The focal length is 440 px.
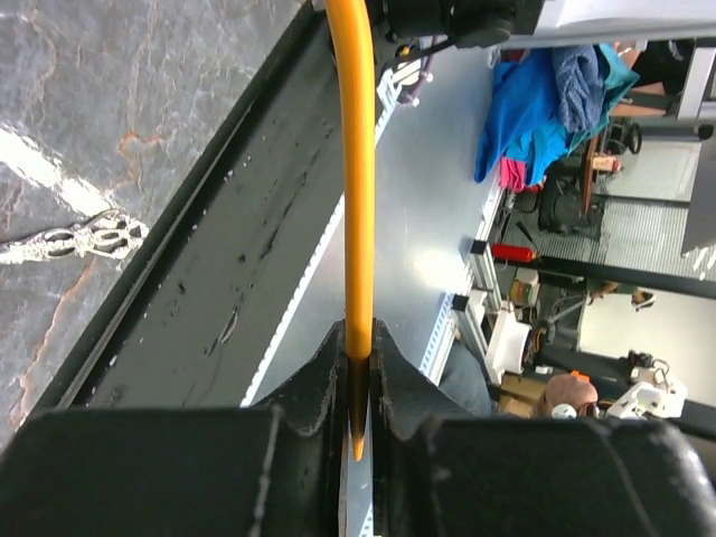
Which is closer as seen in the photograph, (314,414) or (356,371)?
(314,414)

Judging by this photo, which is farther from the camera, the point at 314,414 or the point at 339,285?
the point at 339,285

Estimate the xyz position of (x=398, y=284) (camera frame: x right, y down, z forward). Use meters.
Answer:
(0.043, 0.018, 0.552)

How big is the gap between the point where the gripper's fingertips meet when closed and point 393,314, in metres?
0.404

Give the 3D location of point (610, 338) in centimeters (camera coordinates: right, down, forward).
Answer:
(212.2, 59.0, 375.5)

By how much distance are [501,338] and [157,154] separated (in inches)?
32.98

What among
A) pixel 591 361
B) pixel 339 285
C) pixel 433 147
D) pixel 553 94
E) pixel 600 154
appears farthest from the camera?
pixel 600 154

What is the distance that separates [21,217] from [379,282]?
1.167ft

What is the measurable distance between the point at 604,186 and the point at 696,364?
1.675 metres

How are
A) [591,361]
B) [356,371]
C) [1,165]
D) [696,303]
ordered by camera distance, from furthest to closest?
[696,303], [591,361], [1,165], [356,371]

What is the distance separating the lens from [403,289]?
0.564 metres

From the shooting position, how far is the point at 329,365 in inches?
3.92

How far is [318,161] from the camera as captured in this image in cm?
36.4

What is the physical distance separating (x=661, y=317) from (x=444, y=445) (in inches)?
171.00

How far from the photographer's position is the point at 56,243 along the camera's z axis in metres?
0.206

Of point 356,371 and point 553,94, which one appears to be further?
point 553,94

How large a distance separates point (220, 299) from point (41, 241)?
0.385 ft

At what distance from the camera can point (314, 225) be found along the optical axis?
0.376m

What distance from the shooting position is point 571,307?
3.984 m

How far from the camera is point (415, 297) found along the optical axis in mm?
603

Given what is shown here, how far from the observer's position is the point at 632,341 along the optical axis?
365.9cm

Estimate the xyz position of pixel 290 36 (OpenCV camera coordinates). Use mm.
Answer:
(-55, -172, 321)

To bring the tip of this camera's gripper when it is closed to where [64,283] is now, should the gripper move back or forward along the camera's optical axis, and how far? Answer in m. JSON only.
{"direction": "forward", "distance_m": 0.065}

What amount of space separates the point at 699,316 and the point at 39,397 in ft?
14.192

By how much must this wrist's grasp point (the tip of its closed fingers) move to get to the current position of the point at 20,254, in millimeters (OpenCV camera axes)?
(-153, -26, 46)

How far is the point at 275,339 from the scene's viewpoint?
1.176 feet

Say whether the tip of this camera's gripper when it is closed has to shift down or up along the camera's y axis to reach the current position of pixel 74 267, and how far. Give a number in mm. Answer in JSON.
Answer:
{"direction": "up", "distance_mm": 20}
